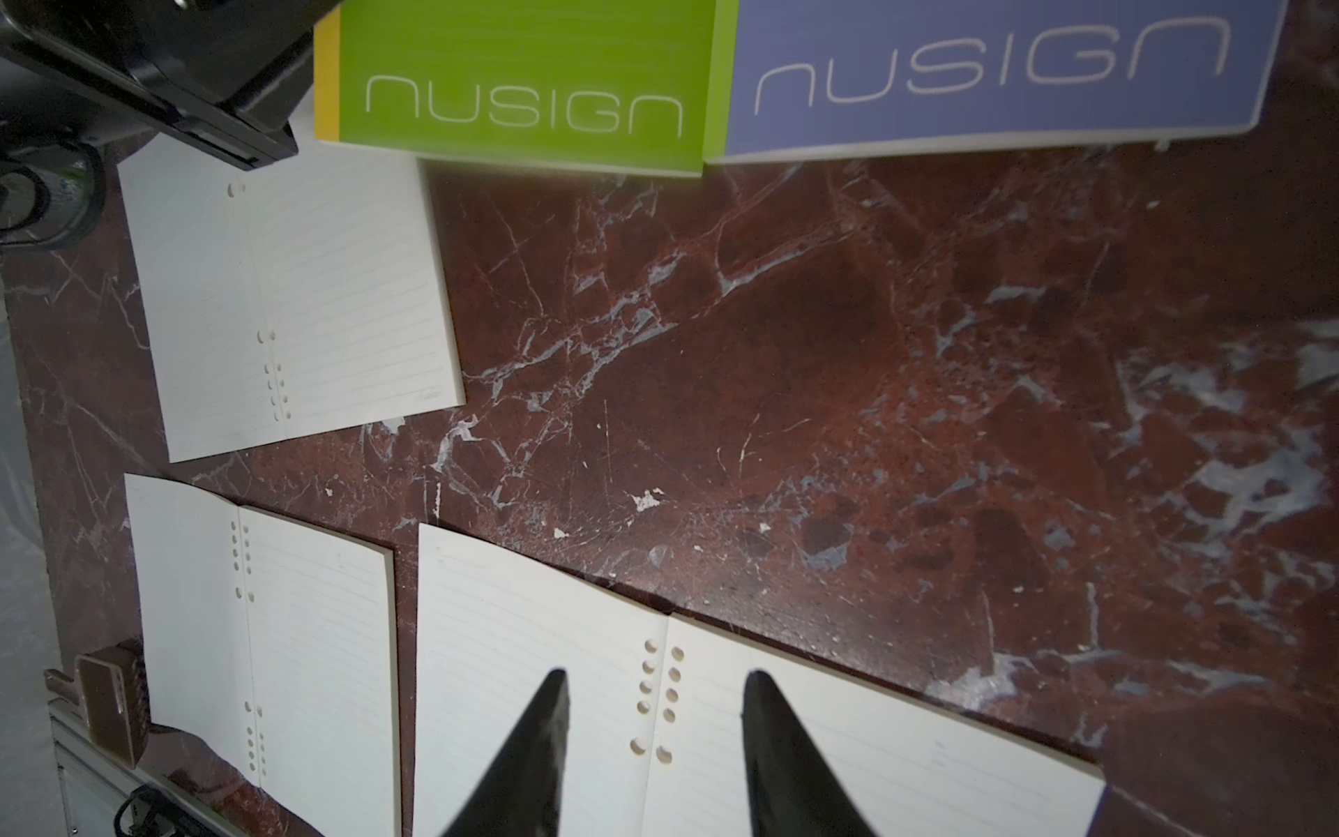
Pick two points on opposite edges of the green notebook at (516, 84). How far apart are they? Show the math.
True size ~ 14.7 cm
Edge pixels: (316, 81), (710, 88)
Size in the image = sqrt((710 - 316)**2 + (88 - 81)**2) = 394 px
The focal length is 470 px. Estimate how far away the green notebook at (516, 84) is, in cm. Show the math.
Depth = focal length * true size / size in the image = 470 * 14.7 / 394 = 17.5 cm
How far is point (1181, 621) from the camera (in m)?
0.14
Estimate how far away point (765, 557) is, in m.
0.19
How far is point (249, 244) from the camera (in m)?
0.29
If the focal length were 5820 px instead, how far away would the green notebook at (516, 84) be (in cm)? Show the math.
Depth = focal length * true size / size in the image = 5820 * 14.7 / 394 = 217.1 cm
